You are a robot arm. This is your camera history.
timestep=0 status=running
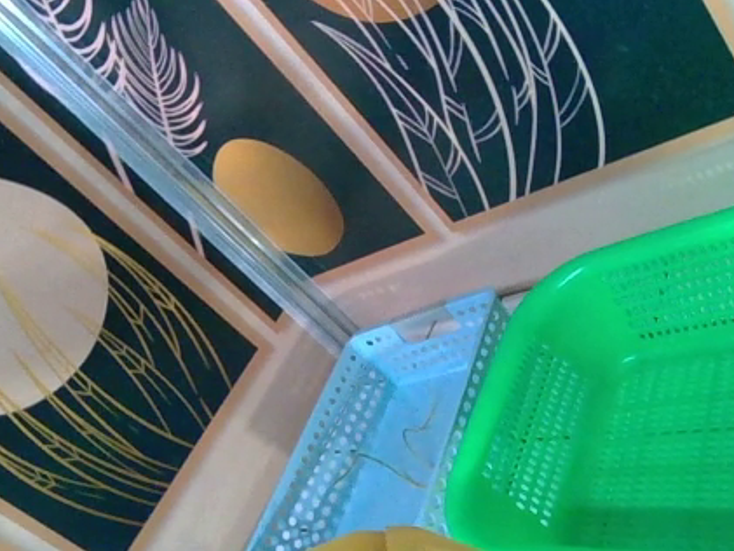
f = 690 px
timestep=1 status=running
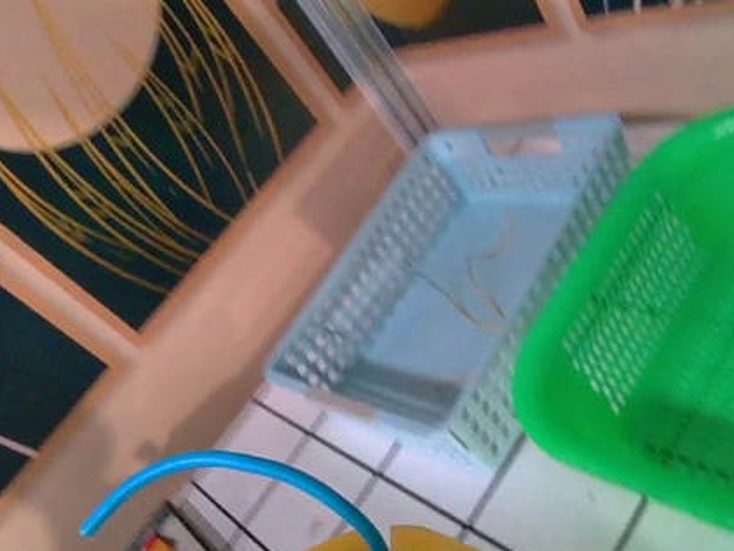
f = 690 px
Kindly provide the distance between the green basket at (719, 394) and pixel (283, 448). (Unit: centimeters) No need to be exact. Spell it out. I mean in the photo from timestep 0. Fifty-five centimetres
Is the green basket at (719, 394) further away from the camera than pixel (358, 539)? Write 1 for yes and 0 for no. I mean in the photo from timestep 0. 1
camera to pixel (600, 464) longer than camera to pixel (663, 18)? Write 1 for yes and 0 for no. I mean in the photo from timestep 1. 0
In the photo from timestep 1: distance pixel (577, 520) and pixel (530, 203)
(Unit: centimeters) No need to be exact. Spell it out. Thirty-one centimetres
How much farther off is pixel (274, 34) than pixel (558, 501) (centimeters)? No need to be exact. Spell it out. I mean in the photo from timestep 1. Thirty-one centimetres
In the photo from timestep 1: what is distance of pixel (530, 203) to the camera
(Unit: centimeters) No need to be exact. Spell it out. Sixty-four centimetres
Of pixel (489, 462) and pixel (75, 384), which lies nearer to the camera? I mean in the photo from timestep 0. Pixel (489, 462)
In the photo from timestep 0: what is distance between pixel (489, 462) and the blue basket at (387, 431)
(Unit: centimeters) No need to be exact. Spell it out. Twenty-seven centimetres
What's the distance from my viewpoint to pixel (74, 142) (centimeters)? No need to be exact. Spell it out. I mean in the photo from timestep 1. Sixty-four centimetres
